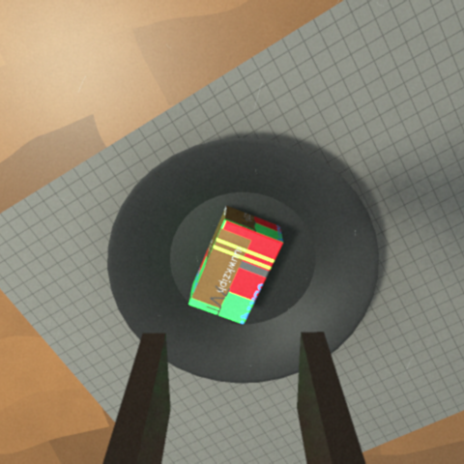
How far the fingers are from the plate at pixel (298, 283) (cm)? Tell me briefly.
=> Straight-line range from the fingertips to the plate: 21.2 centimeters.
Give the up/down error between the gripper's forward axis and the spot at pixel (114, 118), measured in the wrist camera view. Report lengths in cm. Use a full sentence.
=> On the wrist cam picture, the spot at pixel (114, 118) is away from where the fingers aim, vertically, by 3.3 centimeters up.
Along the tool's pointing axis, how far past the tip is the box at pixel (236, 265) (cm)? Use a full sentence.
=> The approach-axis offset between the TCP and the box is 16.5 centimeters.
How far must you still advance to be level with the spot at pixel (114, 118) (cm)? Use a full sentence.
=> Along where the gripper points, the separation between its tips and the spot at pixel (114, 118) is 19.9 centimeters.
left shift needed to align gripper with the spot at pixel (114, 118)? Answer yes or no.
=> yes
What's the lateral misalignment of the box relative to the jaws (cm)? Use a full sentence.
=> The side offset from the fingertips to the box works out to 0.2 centimeters right.
